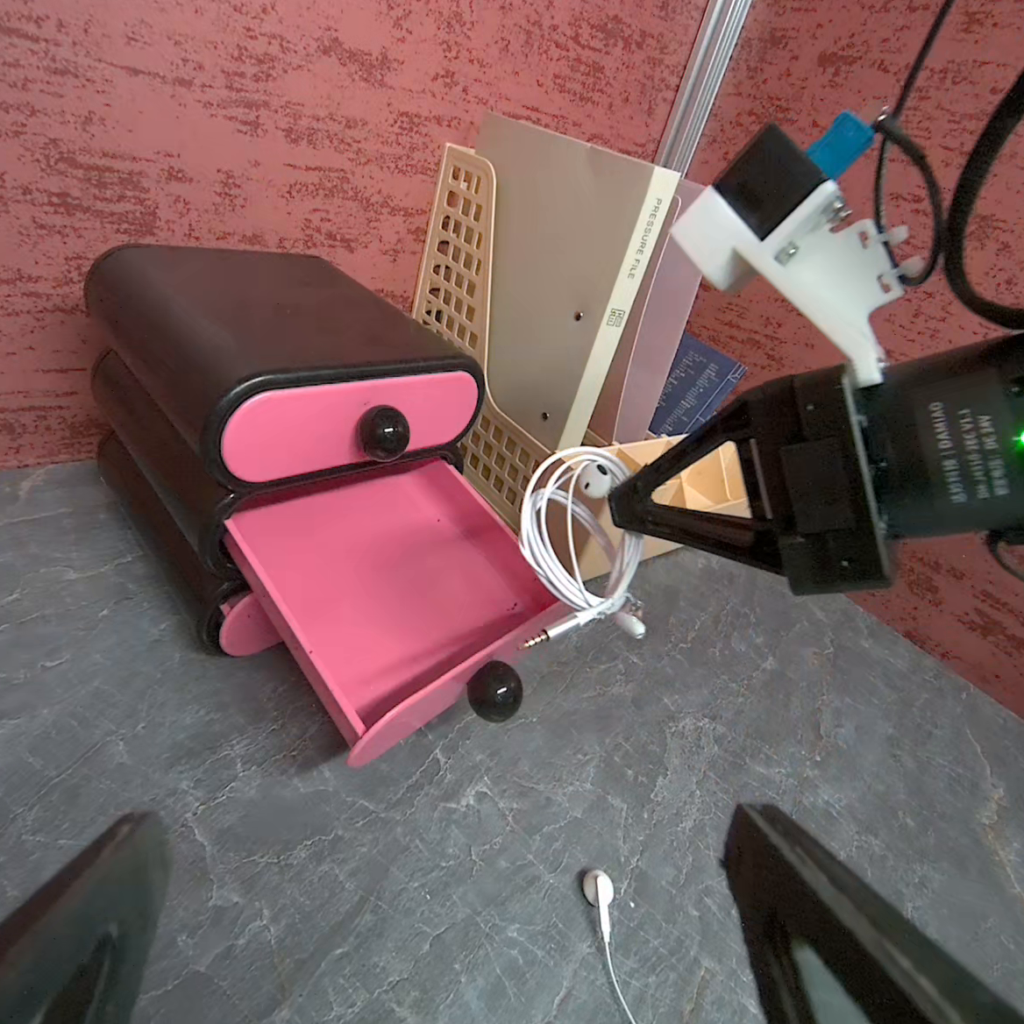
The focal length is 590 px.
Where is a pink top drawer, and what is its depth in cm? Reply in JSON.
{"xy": [288, 435], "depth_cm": 31.4}
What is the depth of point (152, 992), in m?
0.243
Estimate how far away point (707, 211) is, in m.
0.214
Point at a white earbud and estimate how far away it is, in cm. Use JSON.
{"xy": [598, 885], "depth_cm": 31.1}
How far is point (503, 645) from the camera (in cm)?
35.1
